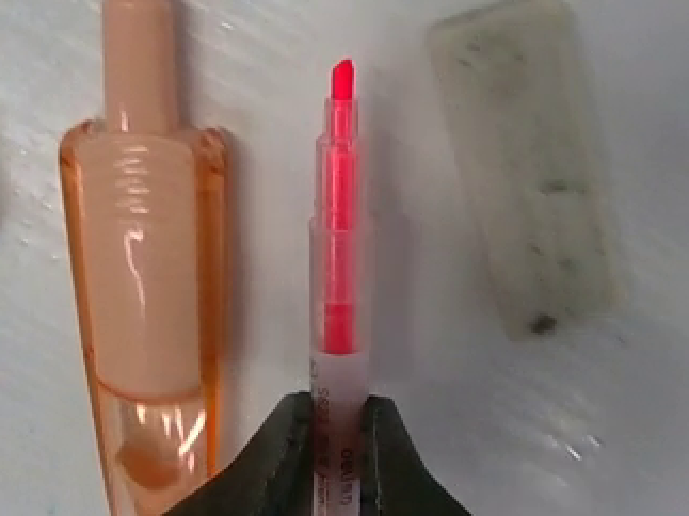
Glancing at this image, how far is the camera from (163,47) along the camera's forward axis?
0.439 feet

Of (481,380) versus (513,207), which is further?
(481,380)

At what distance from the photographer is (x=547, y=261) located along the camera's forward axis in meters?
0.136

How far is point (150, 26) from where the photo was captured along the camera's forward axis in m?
0.133

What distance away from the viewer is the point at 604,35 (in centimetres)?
13.3

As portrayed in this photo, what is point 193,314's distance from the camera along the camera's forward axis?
14.3 centimetres

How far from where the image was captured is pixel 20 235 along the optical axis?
0.152m

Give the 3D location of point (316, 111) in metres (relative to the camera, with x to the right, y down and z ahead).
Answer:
(-0.005, -0.024, 0.141)

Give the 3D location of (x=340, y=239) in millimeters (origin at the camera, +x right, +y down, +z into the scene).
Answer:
(-1, -3, 137)

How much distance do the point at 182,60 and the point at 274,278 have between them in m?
0.040

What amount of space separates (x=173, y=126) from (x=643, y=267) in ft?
0.275

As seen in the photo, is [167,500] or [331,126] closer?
[331,126]

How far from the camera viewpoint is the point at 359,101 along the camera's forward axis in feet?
0.458

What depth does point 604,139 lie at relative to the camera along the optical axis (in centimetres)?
13.9

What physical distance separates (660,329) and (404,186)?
5.4 cm

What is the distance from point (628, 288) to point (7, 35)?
0.114m

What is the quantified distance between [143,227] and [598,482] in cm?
10.0

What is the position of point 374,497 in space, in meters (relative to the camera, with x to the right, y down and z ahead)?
(0.004, 0.029, 0.098)

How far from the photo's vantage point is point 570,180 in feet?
0.431

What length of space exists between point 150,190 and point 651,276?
87 mm

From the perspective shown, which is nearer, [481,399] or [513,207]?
[513,207]
